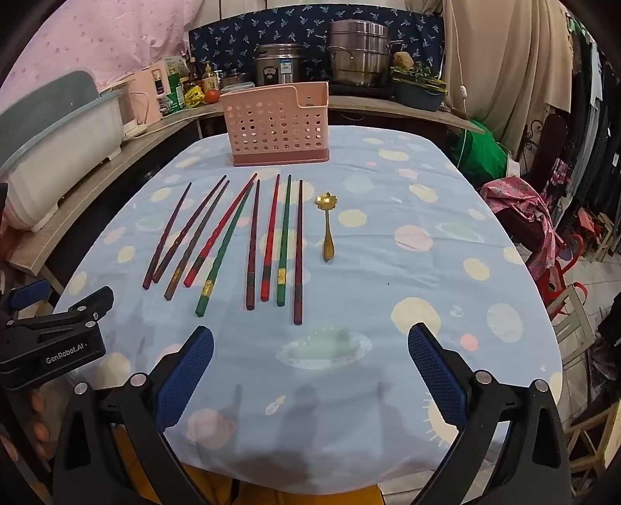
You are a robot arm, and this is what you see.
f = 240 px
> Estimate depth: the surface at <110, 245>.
Roughly 28.6 cm from the viewpoint.
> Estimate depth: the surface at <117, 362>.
Roughly 16.6 cm from the viewpoint.
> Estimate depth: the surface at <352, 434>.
Roughly 13.5 cm from the viewpoint.
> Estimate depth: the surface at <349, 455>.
Roughly 12.5 cm from the viewpoint.
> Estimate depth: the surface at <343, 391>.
Roughly 15.9 cm from the viewpoint.
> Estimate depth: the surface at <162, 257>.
Roughly 26.2 cm from the viewpoint.
